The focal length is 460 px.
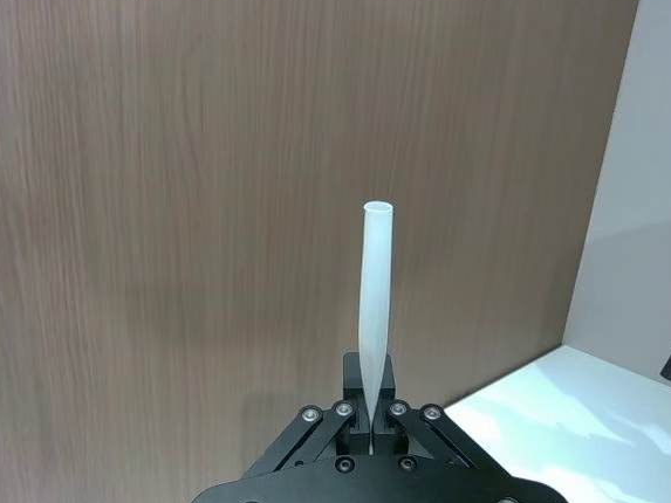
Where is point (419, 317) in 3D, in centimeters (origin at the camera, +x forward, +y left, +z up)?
(50.7, -9.3, -7.3)

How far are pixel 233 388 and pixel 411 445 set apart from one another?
247 mm

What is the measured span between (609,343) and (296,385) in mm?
584

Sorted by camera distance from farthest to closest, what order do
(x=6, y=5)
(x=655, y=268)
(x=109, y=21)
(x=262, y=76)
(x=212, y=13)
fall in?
(x=655, y=268) → (x=262, y=76) → (x=212, y=13) → (x=109, y=21) → (x=6, y=5)

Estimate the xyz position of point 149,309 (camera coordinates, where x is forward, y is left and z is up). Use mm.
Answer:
(307, 123, -39)

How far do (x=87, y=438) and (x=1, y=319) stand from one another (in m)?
0.099

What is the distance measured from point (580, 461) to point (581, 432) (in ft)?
0.204

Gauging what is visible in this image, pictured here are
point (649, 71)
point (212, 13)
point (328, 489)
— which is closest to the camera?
point (328, 489)

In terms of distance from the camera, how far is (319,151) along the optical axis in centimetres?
36.3

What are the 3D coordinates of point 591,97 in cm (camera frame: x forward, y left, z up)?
(61.0, -34.5, 20.7)

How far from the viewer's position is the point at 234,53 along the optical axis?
30.3 centimetres

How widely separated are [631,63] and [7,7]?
717mm

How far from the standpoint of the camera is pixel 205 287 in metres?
0.330

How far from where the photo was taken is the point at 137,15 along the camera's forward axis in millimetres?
262

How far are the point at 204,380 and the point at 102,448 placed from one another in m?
0.079

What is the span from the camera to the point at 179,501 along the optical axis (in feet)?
1.188

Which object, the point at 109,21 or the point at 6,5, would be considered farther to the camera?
the point at 109,21

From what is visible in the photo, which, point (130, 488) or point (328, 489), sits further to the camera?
point (130, 488)

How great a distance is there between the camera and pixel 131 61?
266 mm

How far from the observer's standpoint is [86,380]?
29.3cm

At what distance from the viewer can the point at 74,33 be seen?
0.806 ft

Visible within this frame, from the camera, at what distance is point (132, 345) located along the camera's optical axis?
12.06 inches

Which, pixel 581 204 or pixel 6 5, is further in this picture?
pixel 581 204
